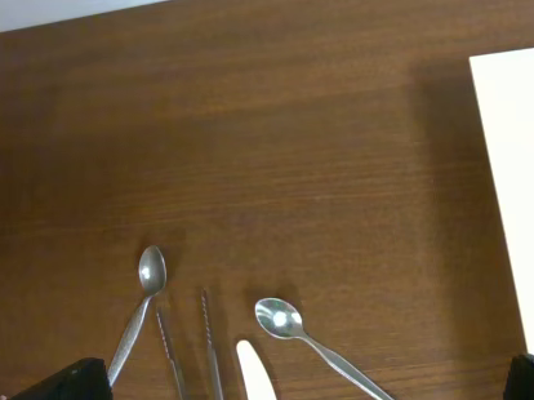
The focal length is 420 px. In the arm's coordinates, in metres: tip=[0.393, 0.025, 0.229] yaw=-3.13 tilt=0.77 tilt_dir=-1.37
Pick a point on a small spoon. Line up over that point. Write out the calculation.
Small spoon: at (329, 349)
Where the gripper would land: (362, 365)
Error right in the picture: about -0.025 m
Error up in the picture: about 0.012 m
Picture right, in the arm's axes = (cos(yaw), sin(yaw)) = (cos(-3.13), sin(-3.13)) = (-1.000, -0.012)
Picture up, in the arm's axes = (-sin(yaw), cos(yaw)) = (0.012, -1.000)
Move = error right * picture right + error up * picture up = -0.025 * (-1.000, -0.012) + 0.012 * (0.012, -1.000) = (0.025, -0.012) m
Goal = tip + move = (0.393, 0.025) + (0.025, -0.012) = (0.418, 0.013) m
Distance to move = sqrt(0.025^2 + (-0.012)^2) = 0.028 m
Lined up to begin with (within 0.02 m)? 0.028 >= 0.02, so no
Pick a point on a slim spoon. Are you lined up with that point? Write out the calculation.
Slim spoon: at (143, 307)
Where the gripper would land: (362, 365)
Error right in the picture: about -0.186 m
Error up in the picture: about 0.044 m
Picture right, in the arm's axes = (cos(yaw), sin(yaw)) = (cos(-3.13), sin(-3.13)) = (-1.000, -0.012)
Picture up, in the arm's axes = (-sin(yaw), cos(yaw)) = (0.012, -1.000)
Move = error right * picture right + error up * picture up = -0.186 * (-1.000, -0.012) + 0.044 * (0.012, -1.000) = (0.187, -0.042) m
Goal = tip + move = (0.393, 0.025) + (0.187, -0.042) = (0.580, -0.017) m
Distance to move = sqrt(0.187^2 + (-0.042)^2) = 0.192 m
Lined up (within 0.02 m)? 0.192 >= 0.02, so no
